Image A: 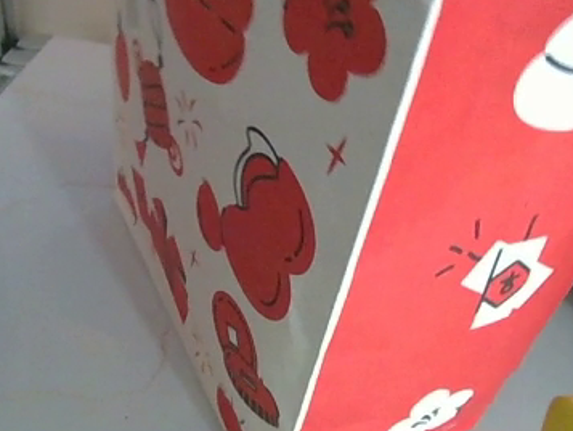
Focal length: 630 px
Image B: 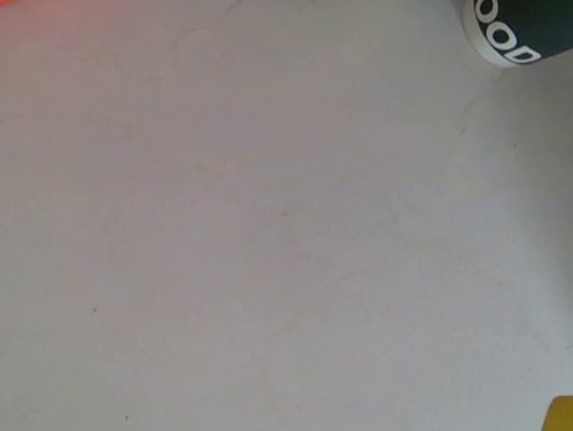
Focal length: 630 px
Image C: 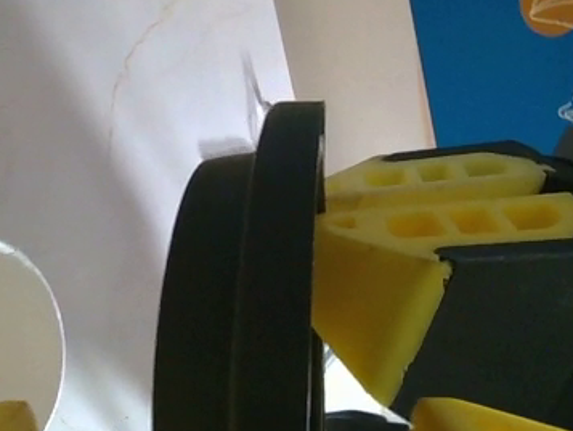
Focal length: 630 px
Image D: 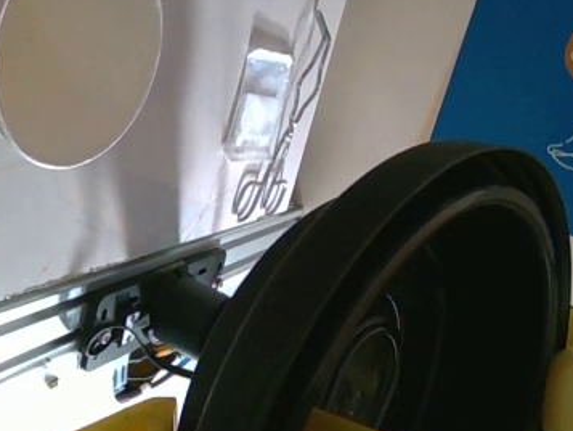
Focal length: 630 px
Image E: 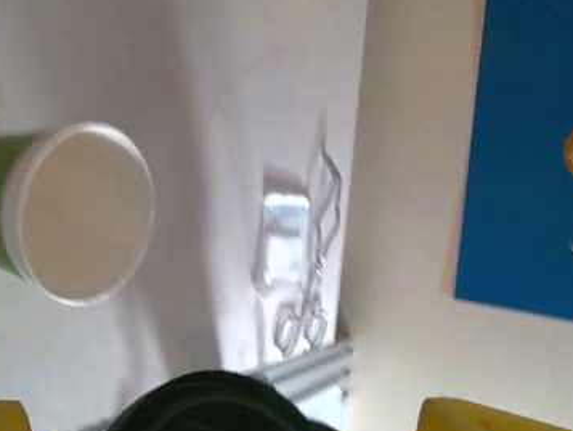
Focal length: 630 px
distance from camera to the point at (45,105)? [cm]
39.3 cm
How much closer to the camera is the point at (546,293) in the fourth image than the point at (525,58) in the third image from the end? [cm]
52.9 cm
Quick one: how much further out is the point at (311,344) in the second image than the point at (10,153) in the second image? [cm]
5.8 cm
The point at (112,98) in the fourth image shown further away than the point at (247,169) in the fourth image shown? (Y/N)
N
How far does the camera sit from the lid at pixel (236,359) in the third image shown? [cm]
7.7 cm
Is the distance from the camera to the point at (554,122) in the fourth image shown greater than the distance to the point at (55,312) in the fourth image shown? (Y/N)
Y
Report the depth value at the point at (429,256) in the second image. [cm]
37.5 cm
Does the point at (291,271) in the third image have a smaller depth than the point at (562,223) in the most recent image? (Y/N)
Y
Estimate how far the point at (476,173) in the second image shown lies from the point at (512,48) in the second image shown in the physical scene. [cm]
8.6 cm
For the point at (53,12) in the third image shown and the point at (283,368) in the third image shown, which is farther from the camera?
The point at (53,12) in the third image shown
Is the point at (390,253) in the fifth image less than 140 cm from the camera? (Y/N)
Y
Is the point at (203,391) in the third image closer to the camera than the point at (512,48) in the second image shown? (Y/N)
Y
